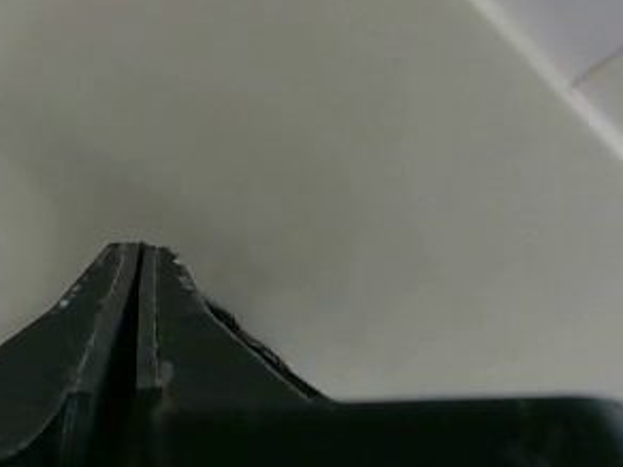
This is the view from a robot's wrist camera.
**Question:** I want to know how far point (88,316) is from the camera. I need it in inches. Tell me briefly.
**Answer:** Point (88,316) sits 4.1 in from the camera.

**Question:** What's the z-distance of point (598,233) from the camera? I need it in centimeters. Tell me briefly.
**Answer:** Looking through the camera, point (598,233) is about 70.4 cm away.

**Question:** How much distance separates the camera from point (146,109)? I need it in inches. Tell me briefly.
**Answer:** The distance from the camera to point (146,109) is 22.3 in.

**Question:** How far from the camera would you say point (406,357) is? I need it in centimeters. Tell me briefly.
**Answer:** The camera sees point (406,357) at a depth of 77.4 cm.

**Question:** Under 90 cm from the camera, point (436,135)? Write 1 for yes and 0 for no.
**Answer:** 1

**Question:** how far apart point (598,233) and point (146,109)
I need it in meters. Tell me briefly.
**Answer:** distance from point (598,233) to point (146,109) is roughly 0.373 m

